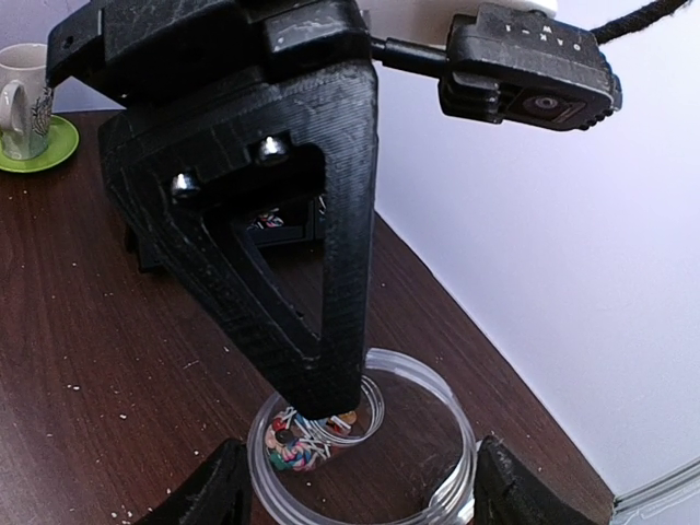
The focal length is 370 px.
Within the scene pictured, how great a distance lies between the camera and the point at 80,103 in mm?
471

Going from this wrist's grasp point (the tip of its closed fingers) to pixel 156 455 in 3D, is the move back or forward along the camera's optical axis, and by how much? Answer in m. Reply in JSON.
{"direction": "forward", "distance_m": 0.163}

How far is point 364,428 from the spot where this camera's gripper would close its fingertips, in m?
0.21

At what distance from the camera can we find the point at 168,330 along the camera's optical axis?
34.3 centimetres

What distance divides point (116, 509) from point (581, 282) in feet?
2.18

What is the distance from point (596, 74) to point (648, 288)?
55.6cm

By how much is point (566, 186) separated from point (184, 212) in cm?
58.7

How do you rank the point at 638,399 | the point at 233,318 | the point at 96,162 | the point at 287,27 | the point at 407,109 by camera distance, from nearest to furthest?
1. the point at 287,27
2. the point at 233,318
3. the point at 96,162
4. the point at 638,399
5. the point at 407,109

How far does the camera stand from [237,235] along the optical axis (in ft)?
0.36

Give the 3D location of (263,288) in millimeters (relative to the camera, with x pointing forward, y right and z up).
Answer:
(104, -27, -8)

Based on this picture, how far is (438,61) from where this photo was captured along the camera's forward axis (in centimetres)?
9.1

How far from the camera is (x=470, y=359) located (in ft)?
1.83

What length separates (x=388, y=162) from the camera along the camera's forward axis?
2.338 feet

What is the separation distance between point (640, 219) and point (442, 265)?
366 mm

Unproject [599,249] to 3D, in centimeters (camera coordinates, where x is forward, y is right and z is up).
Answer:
(50.0, 38.7, 1.6)

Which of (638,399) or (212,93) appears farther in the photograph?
(638,399)

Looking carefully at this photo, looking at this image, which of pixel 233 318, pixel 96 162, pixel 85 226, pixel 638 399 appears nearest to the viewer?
pixel 233 318

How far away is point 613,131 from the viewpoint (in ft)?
1.48

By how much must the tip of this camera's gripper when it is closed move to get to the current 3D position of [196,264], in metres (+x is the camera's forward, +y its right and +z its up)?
(-0.016, -0.037, 0.054)

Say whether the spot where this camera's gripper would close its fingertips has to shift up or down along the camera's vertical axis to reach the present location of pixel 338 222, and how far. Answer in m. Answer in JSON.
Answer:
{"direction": "up", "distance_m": 0.062}

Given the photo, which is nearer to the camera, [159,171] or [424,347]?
[159,171]

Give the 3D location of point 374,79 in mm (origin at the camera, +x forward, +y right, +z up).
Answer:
(67, 4, 35)

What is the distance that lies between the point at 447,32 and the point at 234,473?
137 millimetres

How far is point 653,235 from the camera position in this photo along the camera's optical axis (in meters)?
0.44

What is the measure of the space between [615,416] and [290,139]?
71.6 centimetres

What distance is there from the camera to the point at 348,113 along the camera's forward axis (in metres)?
0.07

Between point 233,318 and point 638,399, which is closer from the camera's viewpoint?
point 233,318
